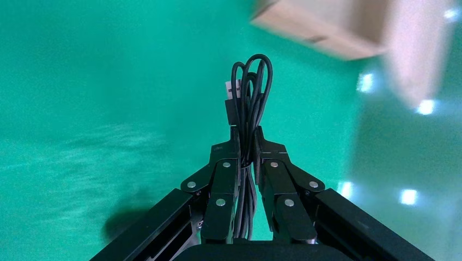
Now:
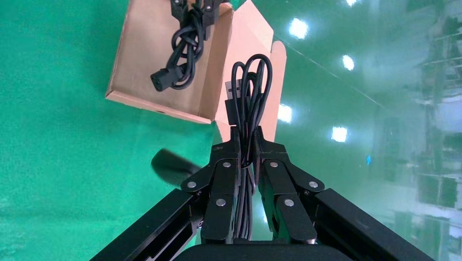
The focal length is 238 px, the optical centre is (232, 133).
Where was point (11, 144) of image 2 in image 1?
[170, 71]
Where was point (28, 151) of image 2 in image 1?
[186, 81]
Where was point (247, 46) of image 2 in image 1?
out of view
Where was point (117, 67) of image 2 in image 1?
out of view
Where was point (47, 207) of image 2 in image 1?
[204, 150]
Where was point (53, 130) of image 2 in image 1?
[208, 56]
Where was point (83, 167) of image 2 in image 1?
hidden
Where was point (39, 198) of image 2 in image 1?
[197, 138]
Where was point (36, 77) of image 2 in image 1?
out of view
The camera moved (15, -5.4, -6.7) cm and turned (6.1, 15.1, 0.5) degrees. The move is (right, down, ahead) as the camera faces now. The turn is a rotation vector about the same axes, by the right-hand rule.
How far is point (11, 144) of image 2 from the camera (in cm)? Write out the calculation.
Match in image 1: (170, 71)
Lens distortion: small
Corrected for the turn = (170, 71) rotated by (-6.1, -15.1, -0.5) degrees = (98, 93)
Parallax in x = 98 - 11 = 87 px
Pixels from centre = 98 - 232 = -134 px
Depth = (focal length * move right - pixels from centre * move ahead) / parallax = (238 * 15 - (-134) * (-6.7)) / 87 = (3570 - 897.8) / 87 = 2672.2 / 87 = 30.7 cm
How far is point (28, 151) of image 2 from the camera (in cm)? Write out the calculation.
Match in image 1: (186, 81)
Lens distortion: small
Corrected for the turn = (186, 81) rotated by (-6.1, -15.1, -0.5) degrees = (117, 104)
Parallax in x = 117 - 28 = 89 px
Pixels from centre = 117 - 232 = -115 px
Depth = (focal length * move right - pixels from centre * move ahead) / parallax = (238 * 15 - (-115) * (-6.7)) / 89 = (3570 - 770.5) / 89 = 2799.5 / 89 = 31.5 cm
